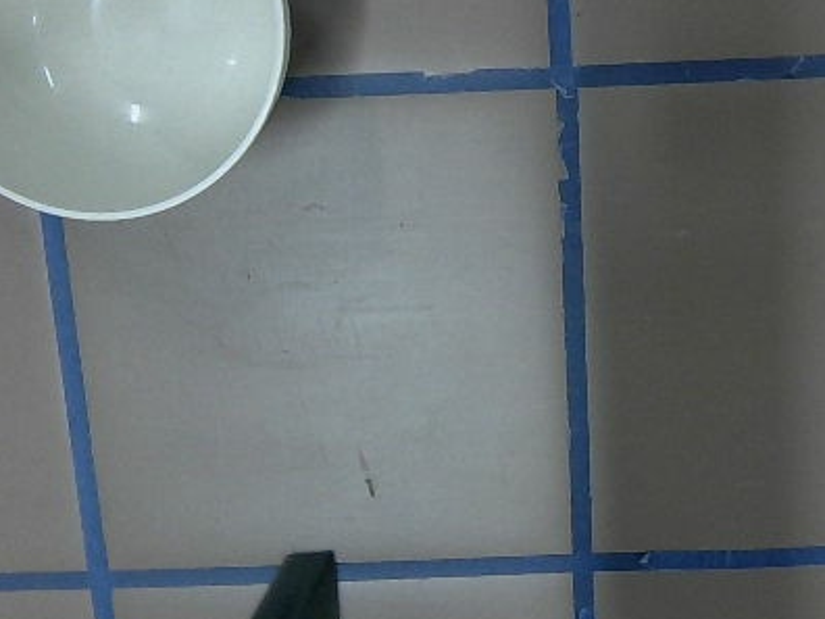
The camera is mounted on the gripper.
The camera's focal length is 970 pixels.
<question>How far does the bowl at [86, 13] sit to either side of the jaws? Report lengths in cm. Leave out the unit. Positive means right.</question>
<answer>-22.3</answer>
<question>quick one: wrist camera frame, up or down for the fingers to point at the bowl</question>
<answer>up</answer>
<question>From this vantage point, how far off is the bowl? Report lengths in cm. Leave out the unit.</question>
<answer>43.1</answer>
